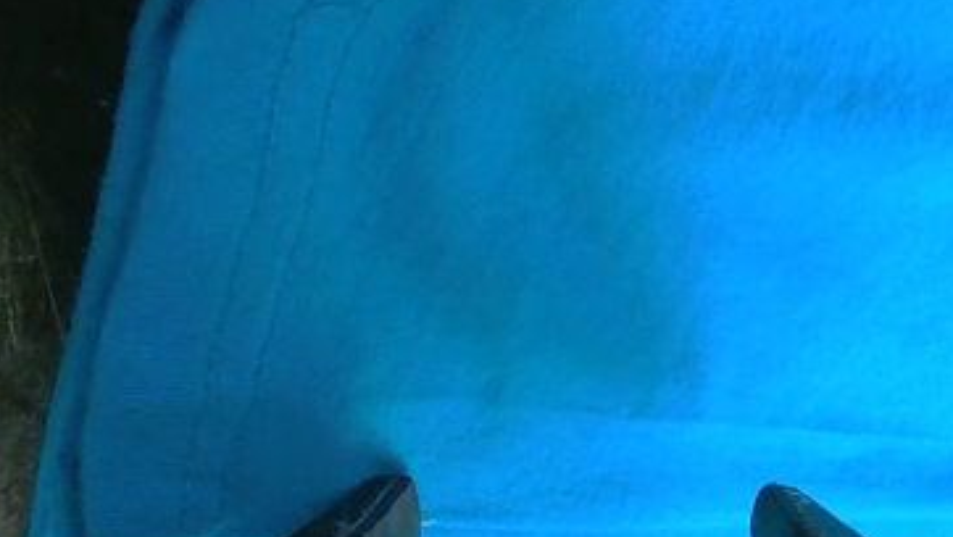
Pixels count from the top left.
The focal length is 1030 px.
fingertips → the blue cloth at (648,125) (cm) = 5.4
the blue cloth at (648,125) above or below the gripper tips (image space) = above
